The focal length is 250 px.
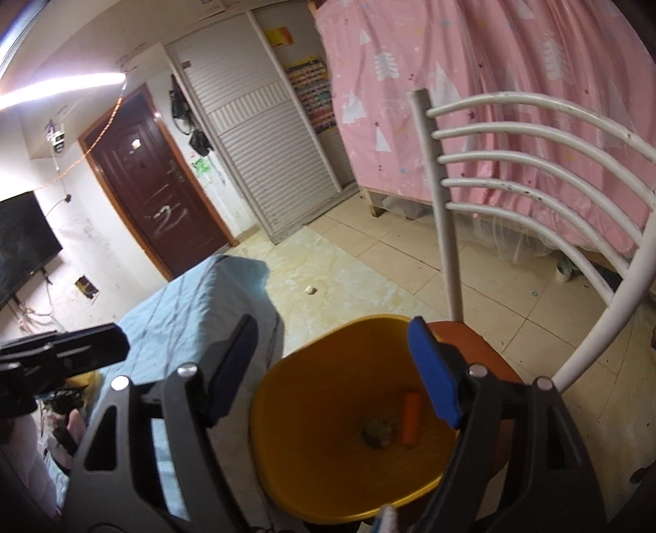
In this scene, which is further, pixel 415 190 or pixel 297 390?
pixel 415 190

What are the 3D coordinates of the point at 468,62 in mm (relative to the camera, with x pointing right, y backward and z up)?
(502, -614, 720)

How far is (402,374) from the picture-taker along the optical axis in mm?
329

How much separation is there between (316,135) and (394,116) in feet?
3.279

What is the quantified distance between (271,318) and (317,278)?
1112 mm

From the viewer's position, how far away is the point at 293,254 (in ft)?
6.146

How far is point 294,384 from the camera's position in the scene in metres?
0.291

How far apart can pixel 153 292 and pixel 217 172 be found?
147.9cm

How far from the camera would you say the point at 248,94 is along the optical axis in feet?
5.129

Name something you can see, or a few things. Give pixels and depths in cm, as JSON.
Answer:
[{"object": "crumpled dark-green wad", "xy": [379, 431], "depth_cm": 33.6}, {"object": "yellow bin", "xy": [328, 463], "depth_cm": 27.9}, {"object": "white chair", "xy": [451, 230], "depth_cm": 37.2}]

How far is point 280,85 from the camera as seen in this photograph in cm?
164.0

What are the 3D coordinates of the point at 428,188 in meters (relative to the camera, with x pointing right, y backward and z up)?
(0.473, -1.143, 0.344)

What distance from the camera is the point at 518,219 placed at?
0.787ft

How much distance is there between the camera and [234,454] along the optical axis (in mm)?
154

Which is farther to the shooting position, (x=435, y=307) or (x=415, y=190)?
(x=415, y=190)

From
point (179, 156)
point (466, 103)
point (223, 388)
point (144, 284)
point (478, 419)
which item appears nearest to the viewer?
point (478, 419)

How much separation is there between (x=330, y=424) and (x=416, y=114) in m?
0.473

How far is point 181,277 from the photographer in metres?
0.336
